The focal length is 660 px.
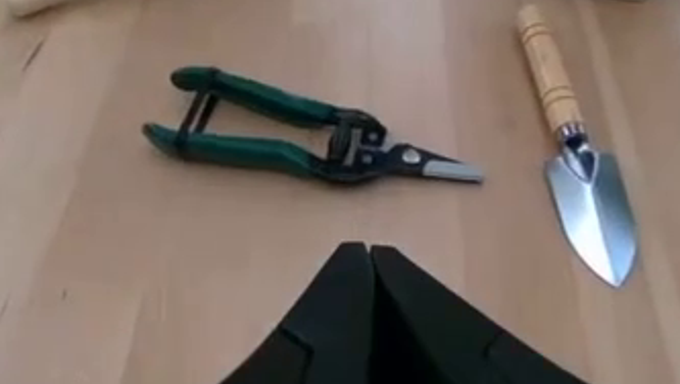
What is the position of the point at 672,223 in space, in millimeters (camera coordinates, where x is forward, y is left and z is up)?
(321, -157, -15)

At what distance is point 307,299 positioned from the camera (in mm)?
83

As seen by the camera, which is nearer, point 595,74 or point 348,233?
point 348,233

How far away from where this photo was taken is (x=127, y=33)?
38.4 cm

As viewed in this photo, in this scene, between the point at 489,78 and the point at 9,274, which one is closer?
the point at 9,274

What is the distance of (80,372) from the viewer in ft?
0.86

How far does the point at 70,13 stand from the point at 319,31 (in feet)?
0.50

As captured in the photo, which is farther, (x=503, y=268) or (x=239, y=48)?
(x=239, y=48)

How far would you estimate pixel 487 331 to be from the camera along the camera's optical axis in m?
0.07

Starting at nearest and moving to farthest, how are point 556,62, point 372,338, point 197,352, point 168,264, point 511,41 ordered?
point 372,338, point 197,352, point 168,264, point 556,62, point 511,41

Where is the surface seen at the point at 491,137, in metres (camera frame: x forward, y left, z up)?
(0.349, -0.078, 0.028)

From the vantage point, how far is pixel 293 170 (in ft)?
1.06

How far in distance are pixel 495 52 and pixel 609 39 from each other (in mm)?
72

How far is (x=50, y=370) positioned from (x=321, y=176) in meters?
0.15

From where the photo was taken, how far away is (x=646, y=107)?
0.37 m

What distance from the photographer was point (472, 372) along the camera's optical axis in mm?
66

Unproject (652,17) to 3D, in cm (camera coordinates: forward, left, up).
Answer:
(41.5, -19.4, 10.9)

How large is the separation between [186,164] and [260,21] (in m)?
0.12

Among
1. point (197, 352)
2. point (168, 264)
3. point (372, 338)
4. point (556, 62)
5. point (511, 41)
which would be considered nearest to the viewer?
point (372, 338)

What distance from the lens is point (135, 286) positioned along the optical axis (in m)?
0.29

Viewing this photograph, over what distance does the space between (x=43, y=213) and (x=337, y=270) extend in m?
0.25

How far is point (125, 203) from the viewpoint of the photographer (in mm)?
312

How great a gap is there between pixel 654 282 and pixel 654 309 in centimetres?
1.3
